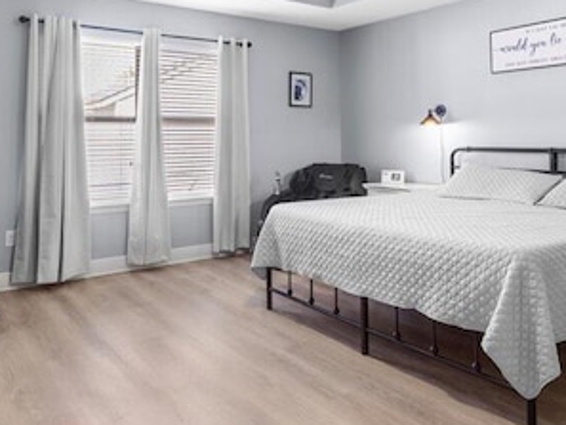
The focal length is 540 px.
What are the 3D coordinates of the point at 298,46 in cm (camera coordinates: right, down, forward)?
(17, -181, 574)

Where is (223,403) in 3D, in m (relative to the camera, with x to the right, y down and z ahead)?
(-0.26, 0.84, 2.56)

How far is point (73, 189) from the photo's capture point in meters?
4.42

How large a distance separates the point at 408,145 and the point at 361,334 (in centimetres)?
273

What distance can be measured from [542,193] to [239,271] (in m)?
2.53

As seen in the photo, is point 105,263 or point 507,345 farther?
point 105,263

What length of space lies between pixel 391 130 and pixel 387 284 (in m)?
3.13

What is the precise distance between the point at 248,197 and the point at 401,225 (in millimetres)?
2710

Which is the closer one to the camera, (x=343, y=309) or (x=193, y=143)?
(x=343, y=309)

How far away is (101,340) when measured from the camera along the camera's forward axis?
131 inches

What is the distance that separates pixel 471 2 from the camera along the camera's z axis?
15.2 ft

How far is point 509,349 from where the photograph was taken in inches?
85.5

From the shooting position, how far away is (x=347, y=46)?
236 inches

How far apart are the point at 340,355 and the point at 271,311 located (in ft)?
2.70

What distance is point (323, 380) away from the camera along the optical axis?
109 inches

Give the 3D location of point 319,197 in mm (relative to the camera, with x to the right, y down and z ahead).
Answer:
(379, -179, 5620)

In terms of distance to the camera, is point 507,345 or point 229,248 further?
point 229,248

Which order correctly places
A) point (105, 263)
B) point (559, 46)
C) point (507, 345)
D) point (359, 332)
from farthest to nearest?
point (105, 263), point (559, 46), point (359, 332), point (507, 345)

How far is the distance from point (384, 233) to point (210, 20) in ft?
10.6

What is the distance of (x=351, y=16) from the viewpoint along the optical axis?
528 cm

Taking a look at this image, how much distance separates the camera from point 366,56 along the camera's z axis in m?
5.76

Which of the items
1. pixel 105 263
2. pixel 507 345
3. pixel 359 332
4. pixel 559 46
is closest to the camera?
pixel 507 345

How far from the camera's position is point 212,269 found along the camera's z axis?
16.1ft
